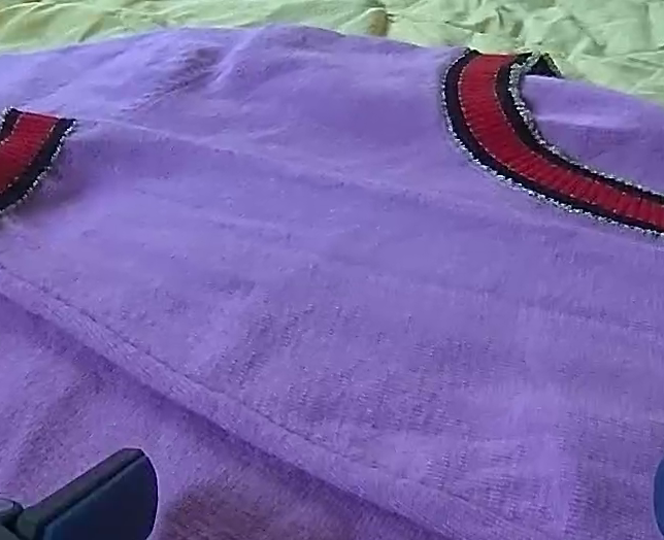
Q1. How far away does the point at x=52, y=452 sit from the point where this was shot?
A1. around 0.166 metres

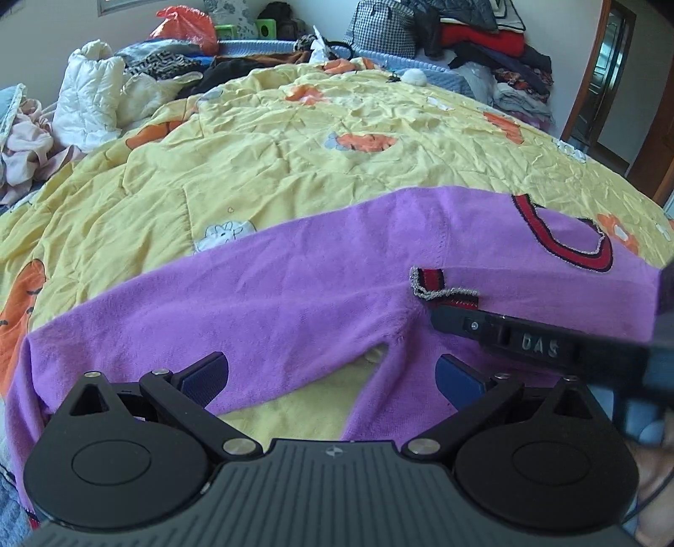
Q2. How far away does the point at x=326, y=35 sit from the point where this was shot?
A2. around 2.053 metres

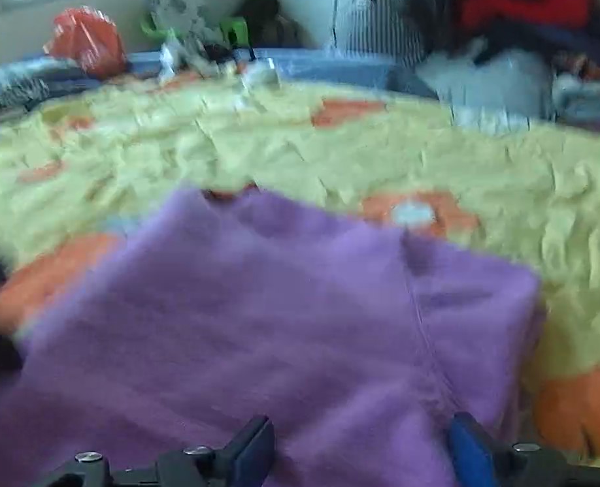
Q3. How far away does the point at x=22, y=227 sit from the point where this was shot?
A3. around 0.403 metres

